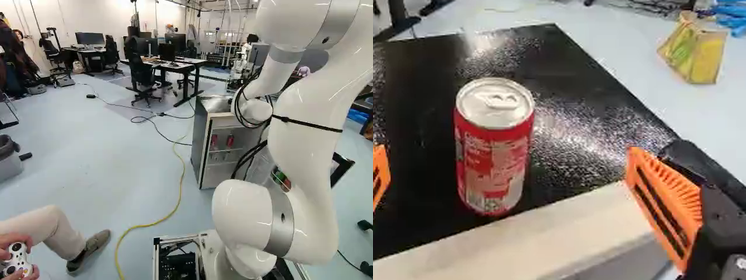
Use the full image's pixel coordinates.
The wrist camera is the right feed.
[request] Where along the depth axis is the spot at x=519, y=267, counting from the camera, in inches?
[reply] 9.4 in
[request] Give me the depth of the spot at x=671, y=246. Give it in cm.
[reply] 15.3 cm
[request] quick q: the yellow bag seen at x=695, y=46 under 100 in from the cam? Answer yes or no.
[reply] yes
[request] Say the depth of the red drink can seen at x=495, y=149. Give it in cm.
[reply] 19.6 cm
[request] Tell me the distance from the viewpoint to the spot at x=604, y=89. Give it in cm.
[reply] 42.2 cm
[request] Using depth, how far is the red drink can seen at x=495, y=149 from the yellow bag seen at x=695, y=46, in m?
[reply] 2.078 m
